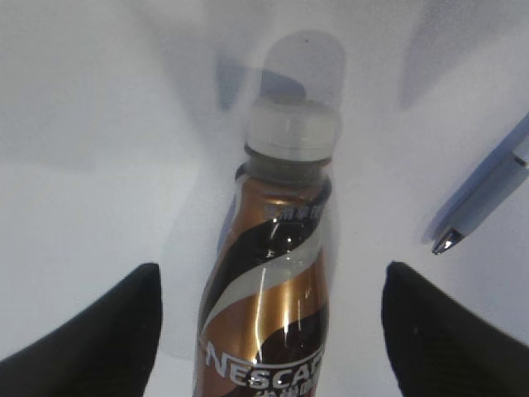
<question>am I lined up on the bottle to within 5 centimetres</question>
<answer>yes</answer>
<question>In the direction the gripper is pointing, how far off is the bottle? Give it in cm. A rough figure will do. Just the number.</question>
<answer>2</answer>
